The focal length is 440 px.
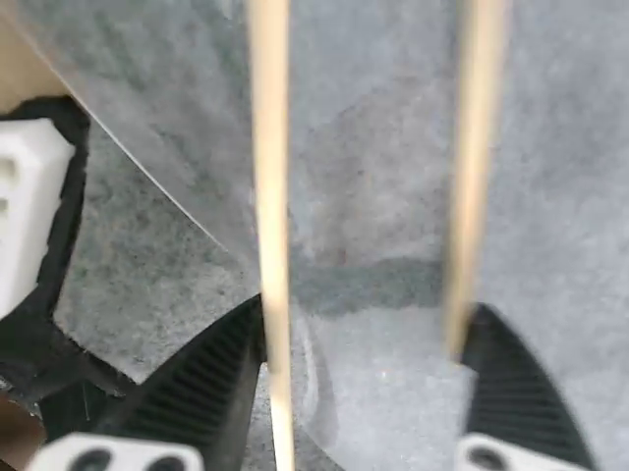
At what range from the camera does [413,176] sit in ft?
0.373

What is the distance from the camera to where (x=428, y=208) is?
4.65 inches

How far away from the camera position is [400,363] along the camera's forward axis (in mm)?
144

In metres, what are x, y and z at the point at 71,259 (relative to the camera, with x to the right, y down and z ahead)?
(-0.071, 0.007, 0.124)

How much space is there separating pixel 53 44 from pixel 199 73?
0.032 metres

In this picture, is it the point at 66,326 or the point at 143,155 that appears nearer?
the point at 143,155

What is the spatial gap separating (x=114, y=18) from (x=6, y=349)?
0.103 meters

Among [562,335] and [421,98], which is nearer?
[421,98]

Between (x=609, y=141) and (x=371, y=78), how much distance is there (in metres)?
0.062

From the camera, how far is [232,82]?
0.337 feet

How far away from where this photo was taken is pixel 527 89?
10.4cm

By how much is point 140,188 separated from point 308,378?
7.9 centimetres

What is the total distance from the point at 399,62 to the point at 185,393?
8.5cm

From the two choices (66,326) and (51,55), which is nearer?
(51,55)

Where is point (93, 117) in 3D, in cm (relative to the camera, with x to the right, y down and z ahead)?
(-5.5, -2.8, 10.6)

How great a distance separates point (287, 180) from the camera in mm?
114

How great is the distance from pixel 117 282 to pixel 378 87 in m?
0.090

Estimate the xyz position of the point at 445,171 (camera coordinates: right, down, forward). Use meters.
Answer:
(0.031, -0.017, 0.113)

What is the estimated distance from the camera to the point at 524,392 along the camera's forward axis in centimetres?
8.9

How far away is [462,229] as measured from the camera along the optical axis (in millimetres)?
117

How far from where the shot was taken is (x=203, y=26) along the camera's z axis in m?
0.097
